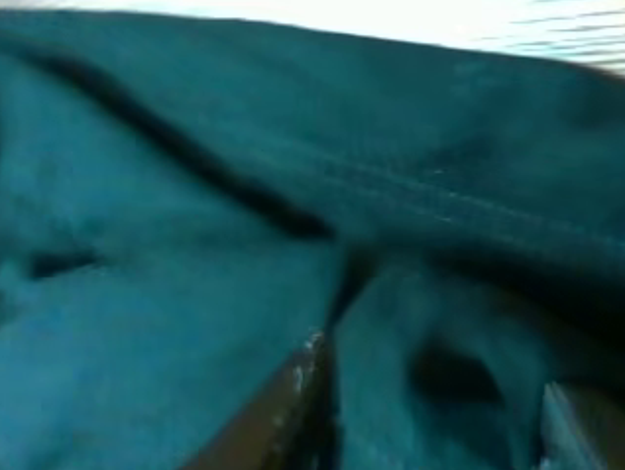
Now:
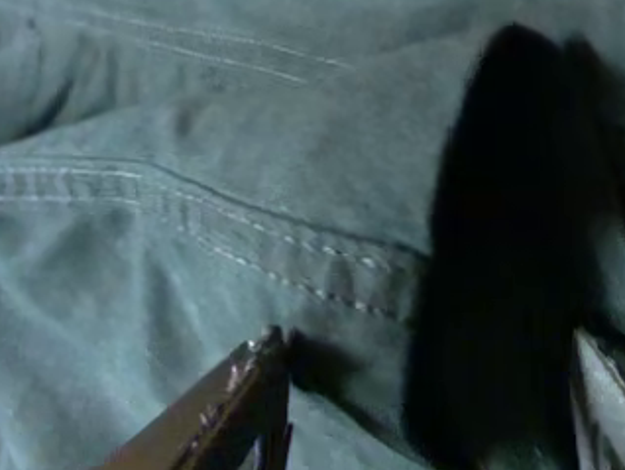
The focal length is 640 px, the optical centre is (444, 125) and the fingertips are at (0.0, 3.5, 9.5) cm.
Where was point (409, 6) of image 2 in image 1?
[433, 131]
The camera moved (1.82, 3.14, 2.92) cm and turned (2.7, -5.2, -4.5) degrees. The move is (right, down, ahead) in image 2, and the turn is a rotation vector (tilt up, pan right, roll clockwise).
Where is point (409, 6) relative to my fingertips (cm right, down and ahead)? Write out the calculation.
In image 1: (433, 131)
Lens distortion: small
Corrected for the turn = (433, 131) rotated by (-2.7, 5.2, 4.5) degrees = (490, 163)
Disparity in y = 163 - 6 = 157 px
Pixels from centre = 163 - 125 = 38 px
Depth = (focal length * move down - pixels from centre * move ahead) / disparity = (640 * 3.14 - 38 * 2.92) / 157 = (2009.6 - 110.96) / 157 = 1898.64 / 157 = 12.1 cm
Right of the camera = (x - centre x) * depth / focal length = (409 - 444) * 12.1 / 640 = -0.7 cm
Down from the camera = (y - centre y) * depth / focal length = (6 - 125) * 12.1 / 640 = -2.2 cm
From the fingertips = (right, down, depth) - fingertips = (-0.7, -2.2, 12.1) - (0.0, 3.5, 9.5) = (-0.7, -5.7, 2.6) cm
Between the fingers? no
